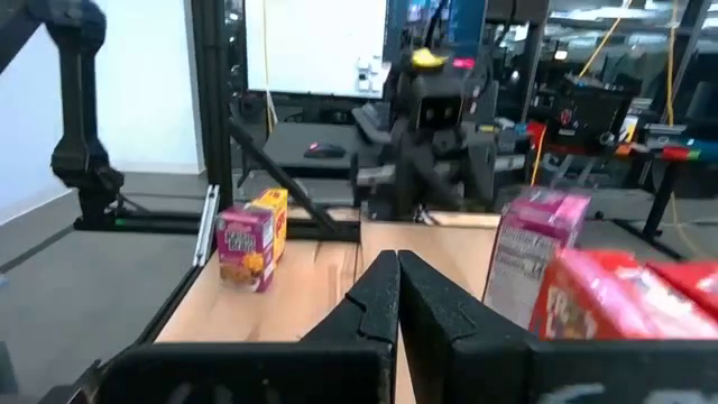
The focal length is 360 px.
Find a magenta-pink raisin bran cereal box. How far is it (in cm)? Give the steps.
Location: (245, 222)
Opposite edges: (244, 205), (244, 287)
Apparent size = 287 − 205 = 82 px
Real size ≈ 12.9 cm
Distance = focal length × real size / apparent size = 360 × 12.9 / 82 = 56.6 cm
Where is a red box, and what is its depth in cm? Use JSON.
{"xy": [607, 301], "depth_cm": 14.0}
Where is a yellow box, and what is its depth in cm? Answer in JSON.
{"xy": [273, 200], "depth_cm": 60.9}
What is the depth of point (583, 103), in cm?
215.6
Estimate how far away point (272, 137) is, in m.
1.34
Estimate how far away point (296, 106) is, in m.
3.12
